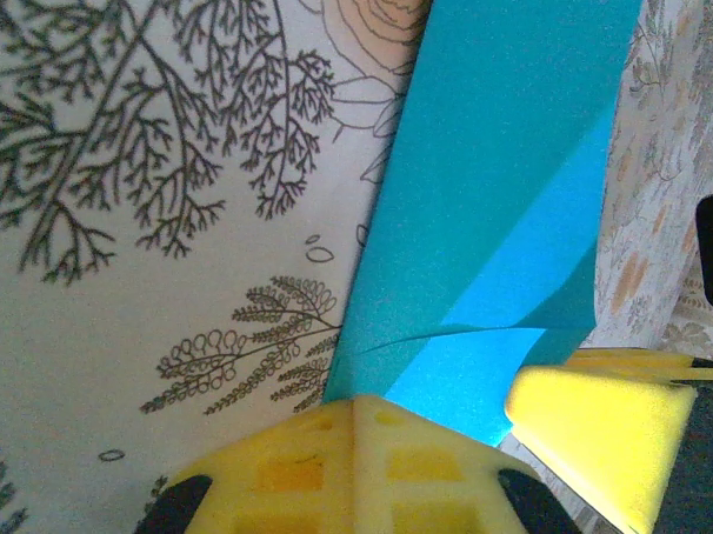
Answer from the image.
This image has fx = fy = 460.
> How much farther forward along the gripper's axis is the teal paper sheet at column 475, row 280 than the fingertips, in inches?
I'd say 1.0 inches.
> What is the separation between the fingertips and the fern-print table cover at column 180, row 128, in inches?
Approximately 2.7 inches.
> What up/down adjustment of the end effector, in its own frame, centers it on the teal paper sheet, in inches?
Should be 0.7 inches up.
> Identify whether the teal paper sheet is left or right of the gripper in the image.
Right, that's it.
